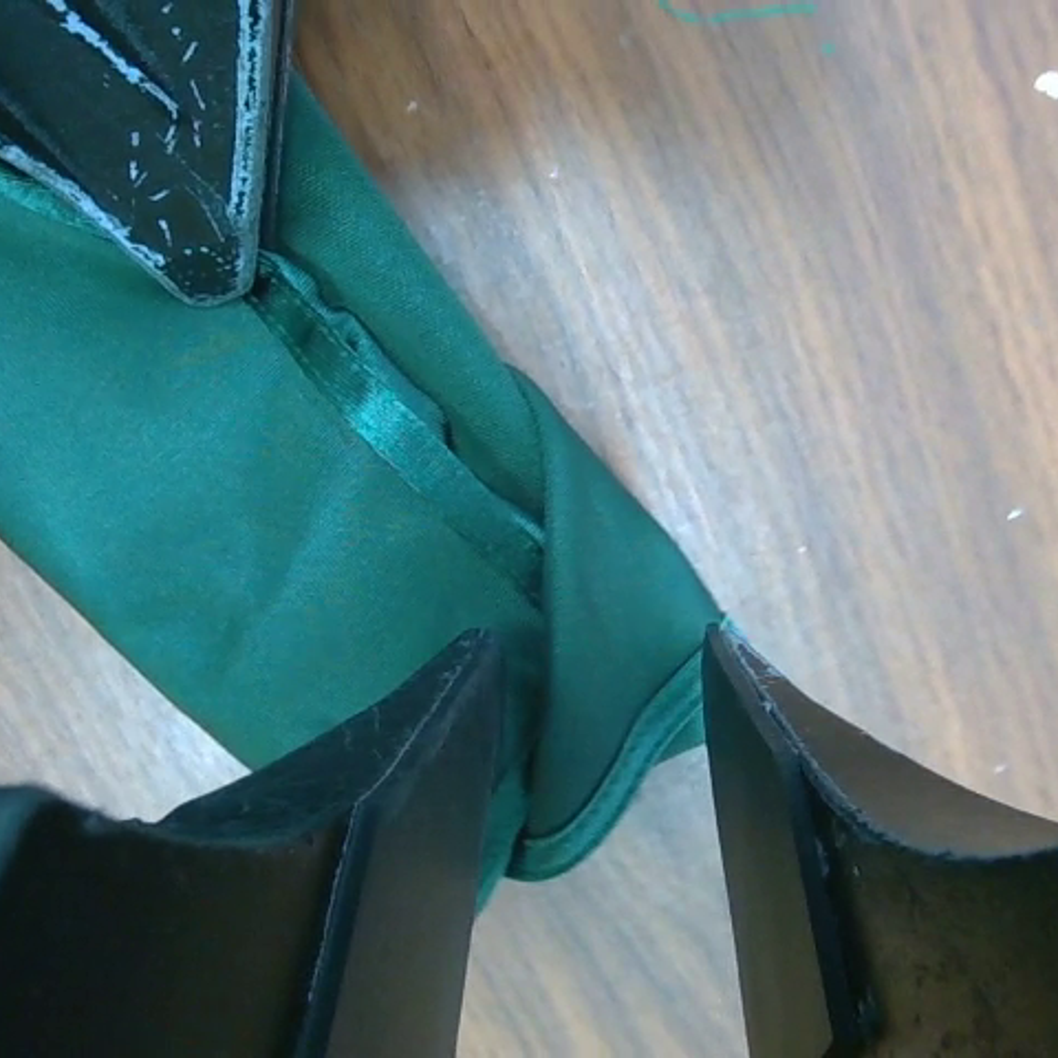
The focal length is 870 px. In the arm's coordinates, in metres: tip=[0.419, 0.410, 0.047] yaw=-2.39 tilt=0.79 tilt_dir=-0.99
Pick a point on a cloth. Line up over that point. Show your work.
Cloth: pixel (287, 486)
Where the gripper would land: (590, 636)
Offset right in the image ≈ -0.053 m
Offset up in the image ≈ 0.027 m
Image right, in the arm's axes = (cos(yaw), sin(yaw)) = (cos(-2.39), sin(-2.39)) = (-0.731, -0.683)
Image up, in the arm's axes = (-sin(yaw), cos(yaw)) = (0.683, -0.731)
Move = offset right × image right + offset up × image up = -0.053 × (-0.731, -0.683) + 0.027 × (0.683, -0.731) = (0.057, 0.016) m
New position = tip + move = (0.419, 0.410) + (0.057, 0.016) = (0.476, 0.426) m
Length of the move = √(0.057² + 0.016²) = 0.059 m
Lined up before moving (within 0.02 m)? 0.059 ≥ 0.02, so no
